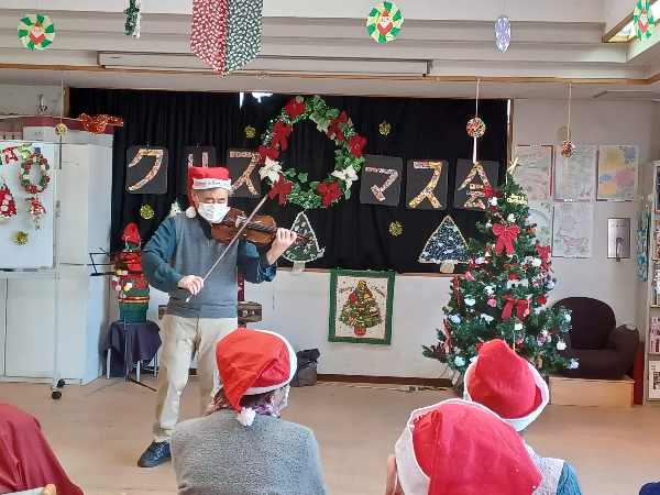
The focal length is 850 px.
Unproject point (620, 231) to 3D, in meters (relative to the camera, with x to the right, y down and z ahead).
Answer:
(2.41, -0.13, 7.05)

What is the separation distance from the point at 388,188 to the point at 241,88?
1.47m

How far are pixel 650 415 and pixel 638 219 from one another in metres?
1.62

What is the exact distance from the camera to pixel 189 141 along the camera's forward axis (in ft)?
23.9

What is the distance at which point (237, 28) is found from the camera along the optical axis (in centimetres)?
452

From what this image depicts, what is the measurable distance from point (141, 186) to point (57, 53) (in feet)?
4.92

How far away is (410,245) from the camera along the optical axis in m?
7.19

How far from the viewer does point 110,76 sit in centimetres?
651

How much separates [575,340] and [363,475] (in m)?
2.94

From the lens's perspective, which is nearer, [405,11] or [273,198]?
[405,11]

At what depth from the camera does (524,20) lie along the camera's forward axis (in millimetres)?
5160

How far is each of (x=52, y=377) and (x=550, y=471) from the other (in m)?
5.45

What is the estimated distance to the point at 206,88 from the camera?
698 cm

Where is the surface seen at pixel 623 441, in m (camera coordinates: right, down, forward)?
(1.94, 1.29, 5.64)

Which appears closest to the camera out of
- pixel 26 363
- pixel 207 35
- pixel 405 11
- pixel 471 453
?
pixel 471 453

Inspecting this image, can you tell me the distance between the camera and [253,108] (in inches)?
285

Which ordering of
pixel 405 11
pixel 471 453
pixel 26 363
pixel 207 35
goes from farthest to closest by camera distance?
pixel 26 363 → pixel 405 11 → pixel 207 35 → pixel 471 453

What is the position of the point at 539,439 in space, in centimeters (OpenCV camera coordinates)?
(139, 127, 564)

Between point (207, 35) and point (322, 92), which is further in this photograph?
point (322, 92)

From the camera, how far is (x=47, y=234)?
627 centimetres

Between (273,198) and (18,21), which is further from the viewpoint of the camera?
(273,198)

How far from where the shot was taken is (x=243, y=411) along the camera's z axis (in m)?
2.40

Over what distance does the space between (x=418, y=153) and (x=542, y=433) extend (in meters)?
2.59
